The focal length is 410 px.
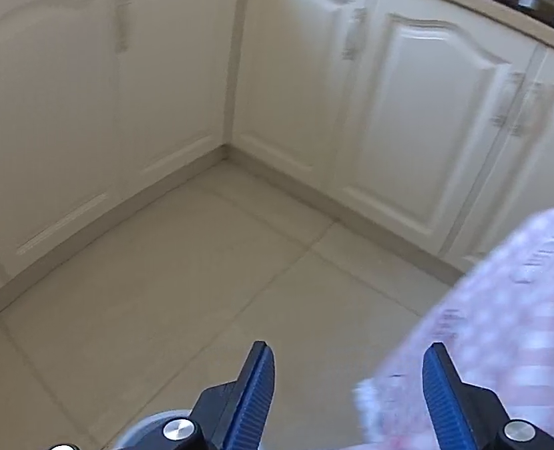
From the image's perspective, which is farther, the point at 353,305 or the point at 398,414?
the point at 353,305

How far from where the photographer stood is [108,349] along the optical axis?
90.3 cm

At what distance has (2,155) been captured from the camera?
2.458 feet

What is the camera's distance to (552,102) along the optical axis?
72.1cm

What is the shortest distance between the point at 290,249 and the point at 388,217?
303mm

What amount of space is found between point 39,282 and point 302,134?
2.885ft

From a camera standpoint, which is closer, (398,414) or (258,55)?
(398,414)

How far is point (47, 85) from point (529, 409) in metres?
0.959

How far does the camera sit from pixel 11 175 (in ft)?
2.608

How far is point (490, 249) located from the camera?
1.002 meters

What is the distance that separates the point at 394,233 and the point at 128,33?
919mm

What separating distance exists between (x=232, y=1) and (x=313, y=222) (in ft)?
2.391

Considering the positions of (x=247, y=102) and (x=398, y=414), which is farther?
(x=247, y=102)

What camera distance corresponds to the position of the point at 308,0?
977 millimetres

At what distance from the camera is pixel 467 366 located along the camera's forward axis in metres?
0.294

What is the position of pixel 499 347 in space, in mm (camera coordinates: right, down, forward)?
(161, 90, 261)

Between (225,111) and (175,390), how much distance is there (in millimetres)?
894

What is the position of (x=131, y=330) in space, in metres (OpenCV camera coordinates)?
(-0.365, 0.250, 0.950)

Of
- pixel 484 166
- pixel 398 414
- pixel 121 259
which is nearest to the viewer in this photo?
pixel 398 414

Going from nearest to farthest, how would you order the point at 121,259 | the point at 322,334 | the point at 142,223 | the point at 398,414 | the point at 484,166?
the point at 398,414 → the point at 484,166 → the point at 322,334 → the point at 121,259 → the point at 142,223

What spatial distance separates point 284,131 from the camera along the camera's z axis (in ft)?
4.150

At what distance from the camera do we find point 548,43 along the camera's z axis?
66.4 centimetres

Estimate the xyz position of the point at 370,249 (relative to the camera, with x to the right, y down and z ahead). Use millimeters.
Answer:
(285, 74, 1247)
